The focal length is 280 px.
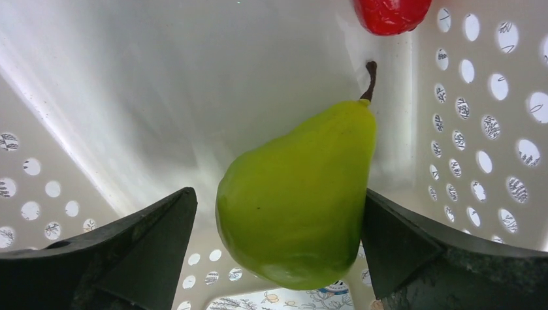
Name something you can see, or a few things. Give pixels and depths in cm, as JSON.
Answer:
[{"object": "green pear", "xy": [299, 194], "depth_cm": 11.6}]

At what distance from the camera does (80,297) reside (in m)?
0.063

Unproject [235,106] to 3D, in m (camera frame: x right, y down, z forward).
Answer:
(-0.020, -0.025, 0.145)

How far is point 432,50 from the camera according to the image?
119 mm

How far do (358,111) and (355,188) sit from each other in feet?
0.115

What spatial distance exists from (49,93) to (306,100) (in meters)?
0.130

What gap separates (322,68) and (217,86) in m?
0.052

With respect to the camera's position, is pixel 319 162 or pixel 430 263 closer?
pixel 430 263

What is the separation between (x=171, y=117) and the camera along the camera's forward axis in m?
0.149

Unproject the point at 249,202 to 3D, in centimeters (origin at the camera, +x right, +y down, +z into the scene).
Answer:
(-1.0, 2.0, 11.7)

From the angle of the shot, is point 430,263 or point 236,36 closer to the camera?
point 430,263

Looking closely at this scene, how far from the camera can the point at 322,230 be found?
115 mm

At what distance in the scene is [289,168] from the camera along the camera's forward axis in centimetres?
12.0

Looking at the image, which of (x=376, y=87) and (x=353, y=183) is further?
(x=376, y=87)

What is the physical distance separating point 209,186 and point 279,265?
0.079 meters

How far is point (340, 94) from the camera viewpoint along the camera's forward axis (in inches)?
5.58

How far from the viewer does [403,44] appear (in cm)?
12.9

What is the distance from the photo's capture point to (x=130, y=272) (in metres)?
0.084
